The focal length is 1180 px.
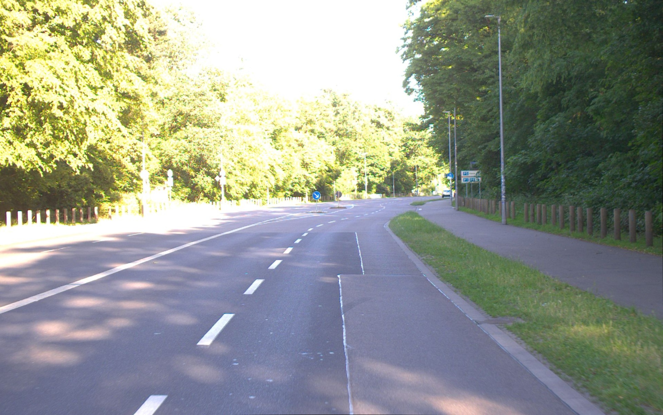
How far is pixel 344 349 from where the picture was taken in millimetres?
11824

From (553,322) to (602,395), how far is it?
4.72 m

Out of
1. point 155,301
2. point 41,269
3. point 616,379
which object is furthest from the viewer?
point 41,269

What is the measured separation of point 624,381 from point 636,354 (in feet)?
3.11

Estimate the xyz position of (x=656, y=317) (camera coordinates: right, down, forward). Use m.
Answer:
(3.92, 1.36, 14.14)

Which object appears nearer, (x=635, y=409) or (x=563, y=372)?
(x=635, y=409)

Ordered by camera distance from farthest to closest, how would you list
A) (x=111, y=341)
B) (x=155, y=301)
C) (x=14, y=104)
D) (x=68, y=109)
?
(x=14, y=104) > (x=68, y=109) > (x=155, y=301) > (x=111, y=341)

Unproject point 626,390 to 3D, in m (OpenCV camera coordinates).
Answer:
(2.31, 1.44, 9.18)

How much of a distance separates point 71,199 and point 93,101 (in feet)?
71.8

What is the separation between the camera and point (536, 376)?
10237 mm

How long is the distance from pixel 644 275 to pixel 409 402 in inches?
510

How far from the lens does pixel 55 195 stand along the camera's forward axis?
227 ft

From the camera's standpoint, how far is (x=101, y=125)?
169 ft

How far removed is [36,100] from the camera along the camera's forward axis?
47730 mm

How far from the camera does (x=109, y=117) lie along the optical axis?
166ft

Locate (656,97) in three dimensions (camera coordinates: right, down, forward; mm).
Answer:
(8345, -2683, 30136)

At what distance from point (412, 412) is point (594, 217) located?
1223 inches

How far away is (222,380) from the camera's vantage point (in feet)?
31.9

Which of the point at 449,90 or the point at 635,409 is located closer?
the point at 635,409

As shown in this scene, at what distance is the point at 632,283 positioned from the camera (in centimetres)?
1924

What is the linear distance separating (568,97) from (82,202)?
34.7 metres

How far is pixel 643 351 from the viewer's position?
10.8 m
